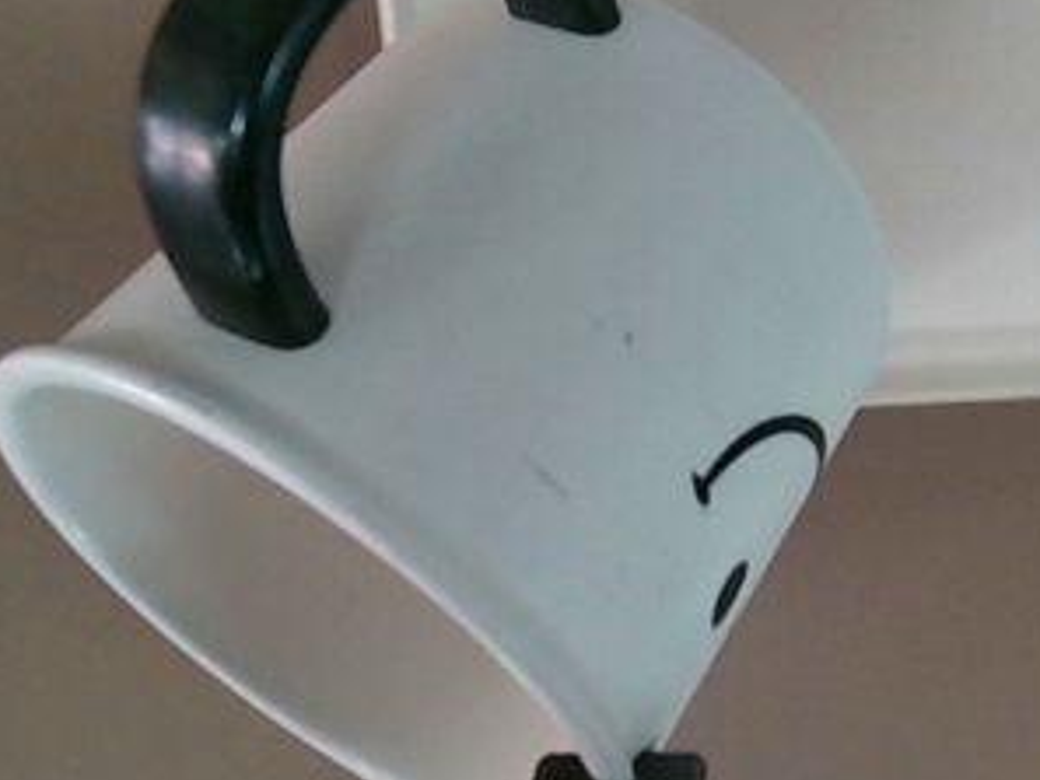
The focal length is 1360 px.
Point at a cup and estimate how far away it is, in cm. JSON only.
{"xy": [460, 512], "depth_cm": 13.3}
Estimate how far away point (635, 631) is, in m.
0.144
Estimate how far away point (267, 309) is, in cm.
12.9
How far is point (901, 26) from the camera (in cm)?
34.5
